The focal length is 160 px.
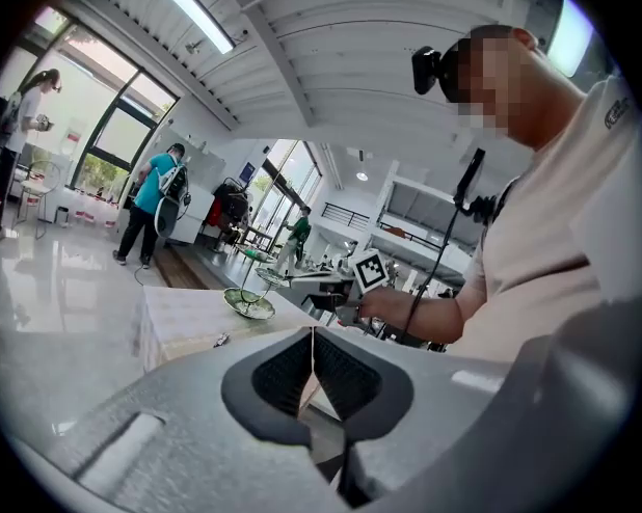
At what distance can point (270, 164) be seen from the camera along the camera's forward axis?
413.6 centimetres

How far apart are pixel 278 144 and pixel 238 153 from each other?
176.5cm

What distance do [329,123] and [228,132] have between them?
222.5cm

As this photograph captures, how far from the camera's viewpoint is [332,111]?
162.9 centimetres

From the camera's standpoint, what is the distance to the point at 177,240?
219.8 centimetres

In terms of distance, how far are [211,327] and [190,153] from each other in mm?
2884

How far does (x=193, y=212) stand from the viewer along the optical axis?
2227 mm

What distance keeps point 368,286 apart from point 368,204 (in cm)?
709.8

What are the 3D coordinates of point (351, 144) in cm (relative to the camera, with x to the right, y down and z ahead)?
(40.1, -142.3, 173.6)

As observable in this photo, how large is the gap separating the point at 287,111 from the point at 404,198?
7.398 ft

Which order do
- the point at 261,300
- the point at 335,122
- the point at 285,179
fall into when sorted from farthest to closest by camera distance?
the point at 285,179 > the point at 335,122 > the point at 261,300

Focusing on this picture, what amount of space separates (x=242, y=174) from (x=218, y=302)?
3.661 m

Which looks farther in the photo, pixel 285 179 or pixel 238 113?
pixel 285 179

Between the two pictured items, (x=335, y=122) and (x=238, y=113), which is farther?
(x=238, y=113)

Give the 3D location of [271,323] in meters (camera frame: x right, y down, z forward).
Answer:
(-0.221, 0.305, 0.664)

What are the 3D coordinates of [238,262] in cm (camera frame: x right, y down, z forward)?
(-173.5, 12.9, 307.8)

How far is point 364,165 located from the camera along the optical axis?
5638mm

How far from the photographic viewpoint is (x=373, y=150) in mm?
1652

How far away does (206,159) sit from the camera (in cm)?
207.0

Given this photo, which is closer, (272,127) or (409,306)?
(409,306)

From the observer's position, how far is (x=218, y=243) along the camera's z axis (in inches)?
117.21

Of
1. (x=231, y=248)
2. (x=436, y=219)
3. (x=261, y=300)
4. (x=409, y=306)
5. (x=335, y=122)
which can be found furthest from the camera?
(x=231, y=248)

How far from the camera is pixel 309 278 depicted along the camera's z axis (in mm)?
310
